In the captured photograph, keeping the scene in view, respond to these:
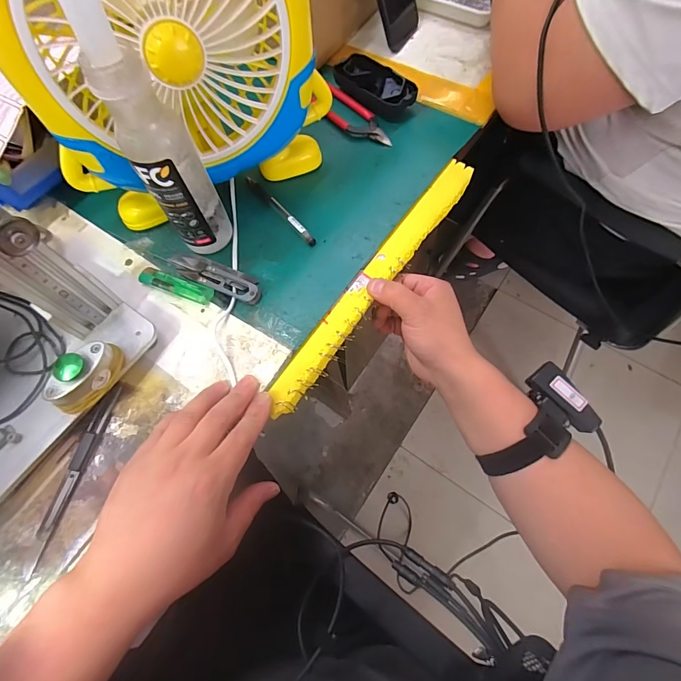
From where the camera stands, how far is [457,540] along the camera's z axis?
2.996ft

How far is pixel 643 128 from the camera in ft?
1.433

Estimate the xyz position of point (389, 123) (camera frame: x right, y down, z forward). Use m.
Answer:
(0.061, -0.268, 0.466)

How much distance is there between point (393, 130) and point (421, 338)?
281mm

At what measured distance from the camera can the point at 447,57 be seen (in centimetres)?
51.5

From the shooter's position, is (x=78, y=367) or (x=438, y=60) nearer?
(x=78, y=367)

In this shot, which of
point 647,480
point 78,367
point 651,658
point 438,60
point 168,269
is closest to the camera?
point 651,658

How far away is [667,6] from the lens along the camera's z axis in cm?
31.1

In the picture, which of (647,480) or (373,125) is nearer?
(373,125)

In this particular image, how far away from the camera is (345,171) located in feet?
1.431

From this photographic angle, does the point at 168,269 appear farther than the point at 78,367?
Yes

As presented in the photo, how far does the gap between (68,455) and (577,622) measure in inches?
16.98

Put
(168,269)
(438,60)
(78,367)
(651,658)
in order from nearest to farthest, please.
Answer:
(651,658)
(78,367)
(168,269)
(438,60)

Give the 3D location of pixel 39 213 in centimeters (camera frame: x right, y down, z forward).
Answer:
(-34.1, -14.4, 42.7)

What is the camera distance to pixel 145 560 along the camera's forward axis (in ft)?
0.762

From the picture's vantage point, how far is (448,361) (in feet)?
1.132

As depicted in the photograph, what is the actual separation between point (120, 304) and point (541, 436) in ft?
1.307

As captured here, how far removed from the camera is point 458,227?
2.579 ft

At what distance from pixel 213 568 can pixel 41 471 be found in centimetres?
17.9

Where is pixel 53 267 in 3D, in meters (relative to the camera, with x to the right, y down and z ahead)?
(-0.219, -0.056, 0.288)

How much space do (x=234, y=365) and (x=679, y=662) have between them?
0.357 meters

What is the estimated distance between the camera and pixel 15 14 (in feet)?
0.809

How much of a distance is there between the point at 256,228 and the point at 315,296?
0.117 metres
